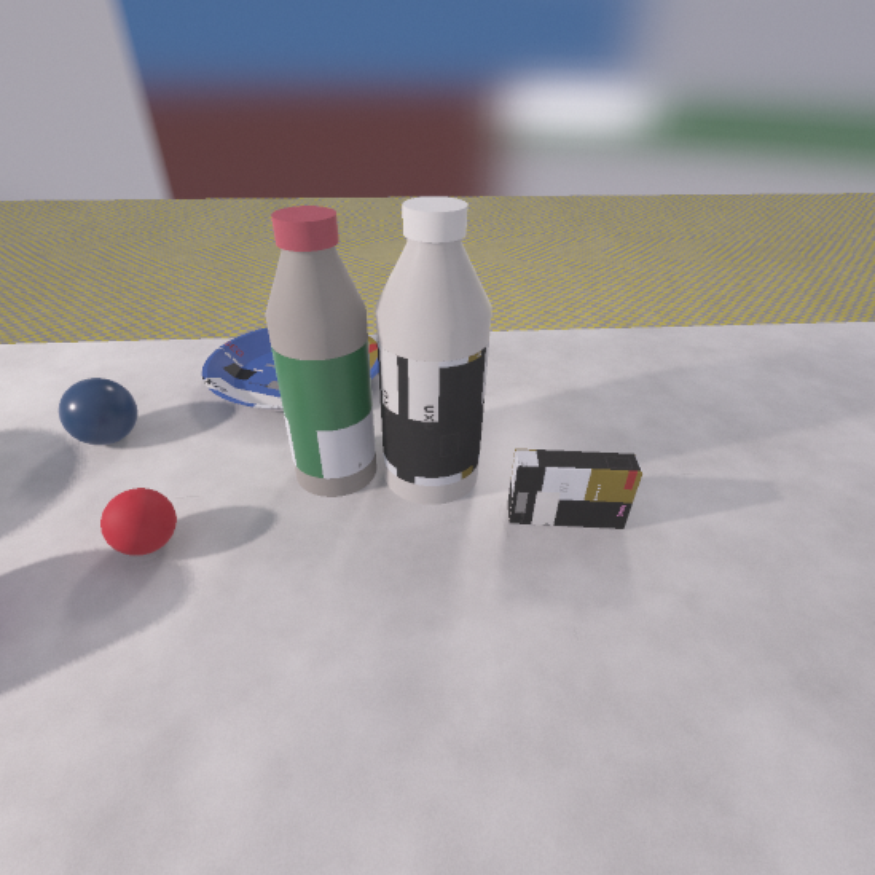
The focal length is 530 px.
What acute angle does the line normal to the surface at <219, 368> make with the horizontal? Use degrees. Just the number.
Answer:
51
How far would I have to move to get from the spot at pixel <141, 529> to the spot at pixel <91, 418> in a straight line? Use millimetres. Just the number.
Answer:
114
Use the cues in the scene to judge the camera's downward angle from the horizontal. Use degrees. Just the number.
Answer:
36
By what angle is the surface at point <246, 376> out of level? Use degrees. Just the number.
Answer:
1
